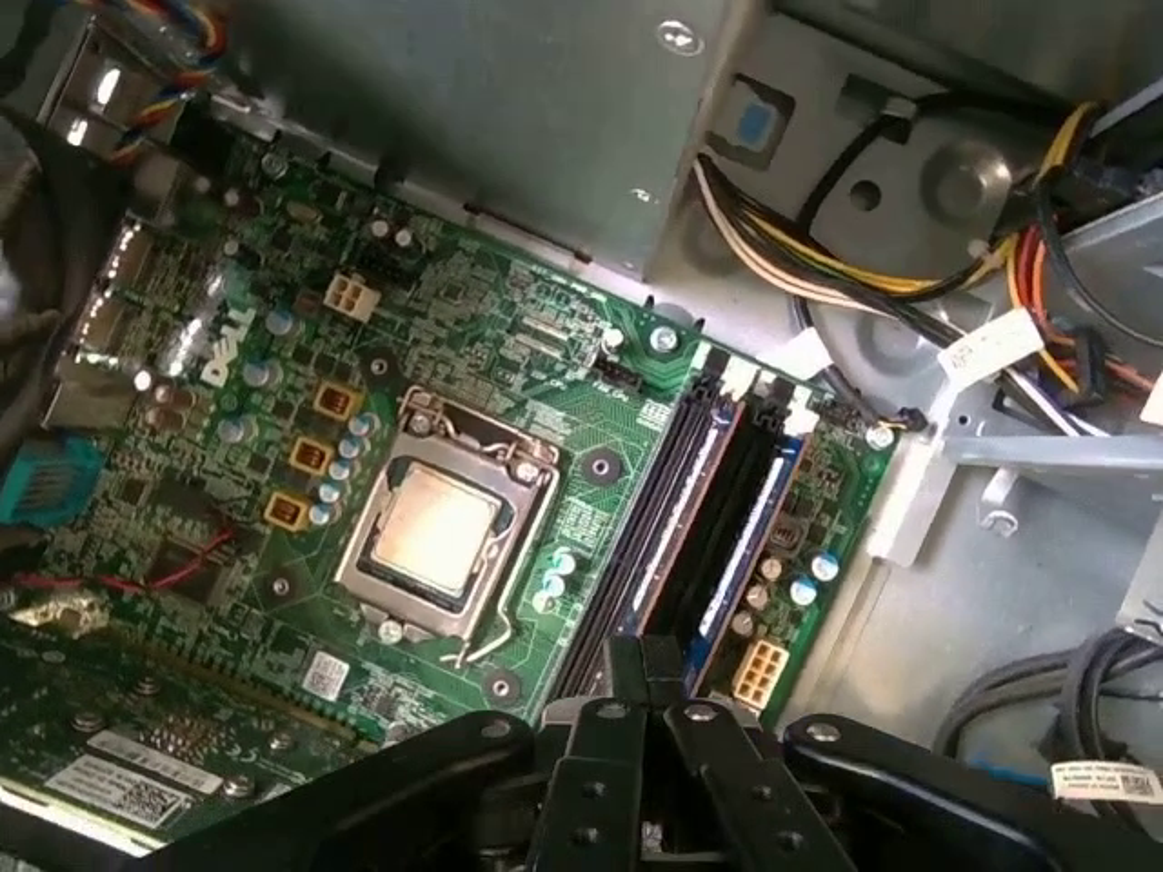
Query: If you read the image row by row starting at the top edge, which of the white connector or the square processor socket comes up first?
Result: The square processor socket
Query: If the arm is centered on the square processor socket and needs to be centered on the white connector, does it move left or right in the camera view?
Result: Right
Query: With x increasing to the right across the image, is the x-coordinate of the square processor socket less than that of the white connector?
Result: Yes
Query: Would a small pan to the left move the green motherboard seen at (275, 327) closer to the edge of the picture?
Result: No
